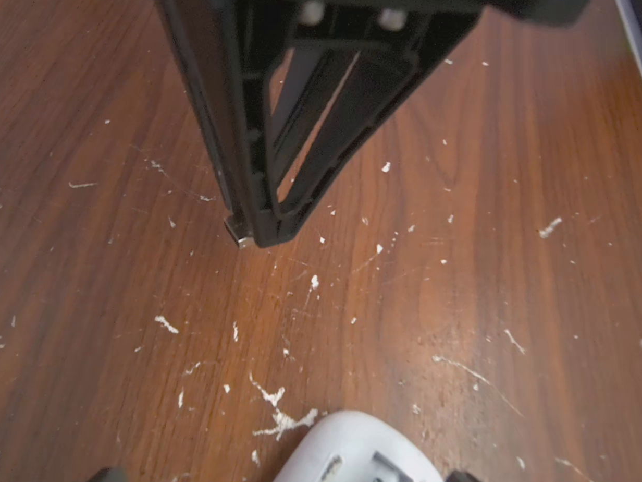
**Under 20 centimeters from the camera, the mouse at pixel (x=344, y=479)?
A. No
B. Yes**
B

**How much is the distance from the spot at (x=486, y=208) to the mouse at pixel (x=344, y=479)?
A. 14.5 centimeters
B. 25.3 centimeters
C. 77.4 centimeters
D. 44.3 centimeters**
A

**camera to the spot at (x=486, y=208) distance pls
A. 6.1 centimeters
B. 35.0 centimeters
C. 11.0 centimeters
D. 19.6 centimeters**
D

